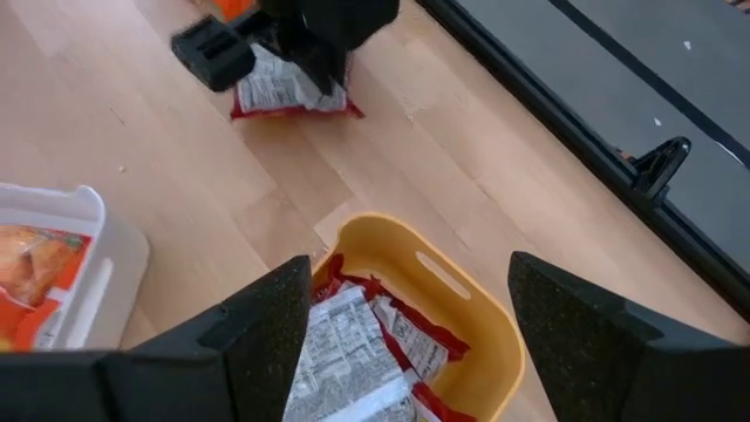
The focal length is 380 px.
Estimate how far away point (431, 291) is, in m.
0.283
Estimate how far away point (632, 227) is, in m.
0.347
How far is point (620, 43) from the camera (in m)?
1.558
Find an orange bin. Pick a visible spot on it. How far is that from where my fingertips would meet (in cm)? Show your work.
Where the fingertips would meet: at (410, 274), depth ~ 10.9 cm
Orange bin: at (383, 250), depth ~ 28.5 cm
Forward = object depth - fingertip depth = 28.5 - 10.9 = 17.6 cm
Right of the fingertips ~ -0.3 cm
Down from the fingertips ~ 1.2 cm
Distance = sqrt(forward**2 + right**2 + down**2) = sqrt(17.6**2 + (-0.3)**2 + 1.2**2) = 17.6 cm
